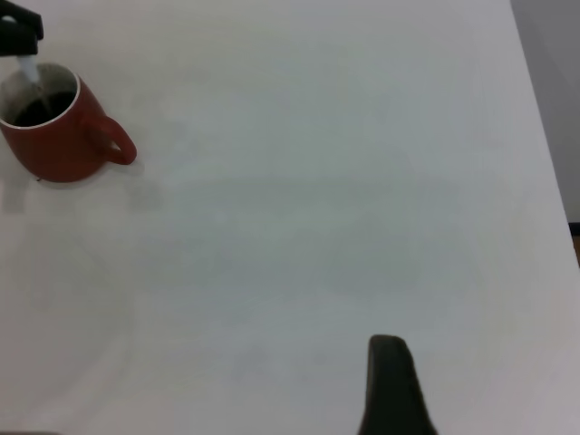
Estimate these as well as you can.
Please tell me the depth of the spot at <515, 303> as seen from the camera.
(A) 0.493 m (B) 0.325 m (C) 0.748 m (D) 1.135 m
A
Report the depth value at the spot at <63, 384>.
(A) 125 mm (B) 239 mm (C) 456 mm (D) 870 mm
C
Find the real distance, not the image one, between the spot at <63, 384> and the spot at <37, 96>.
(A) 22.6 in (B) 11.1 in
B
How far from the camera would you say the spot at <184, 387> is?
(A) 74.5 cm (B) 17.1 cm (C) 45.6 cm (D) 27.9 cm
C
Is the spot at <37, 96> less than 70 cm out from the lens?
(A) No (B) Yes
B
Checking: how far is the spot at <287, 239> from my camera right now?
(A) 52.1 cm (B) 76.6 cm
A
